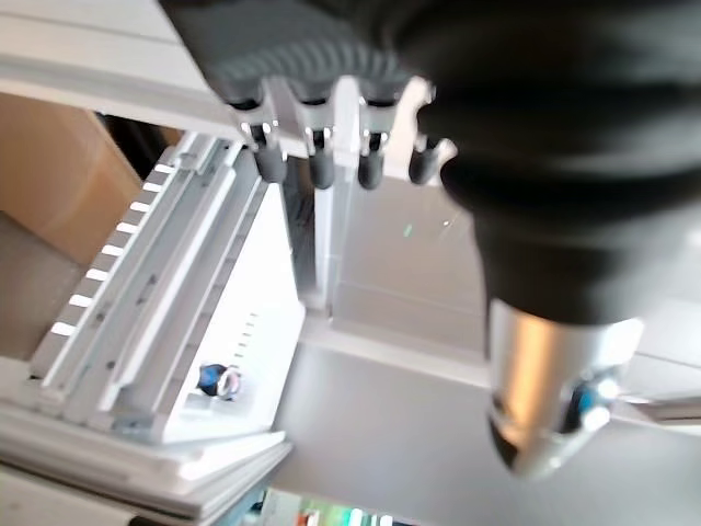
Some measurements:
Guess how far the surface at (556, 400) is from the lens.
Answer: It's 7.6 centimetres away.
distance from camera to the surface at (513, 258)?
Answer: It's roughly 6.3 centimetres from the lens.
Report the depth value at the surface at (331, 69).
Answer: Roughly 8.4 centimetres.
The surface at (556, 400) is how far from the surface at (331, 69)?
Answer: Estimated: 9.3 centimetres.
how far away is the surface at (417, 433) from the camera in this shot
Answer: 84.8 centimetres.
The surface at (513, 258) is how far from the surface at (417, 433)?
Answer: 88.0 centimetres
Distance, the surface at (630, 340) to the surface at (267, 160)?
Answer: My estimate is 14.2 centimetres.
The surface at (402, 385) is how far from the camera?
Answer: Depth: 86.2 centimetres.
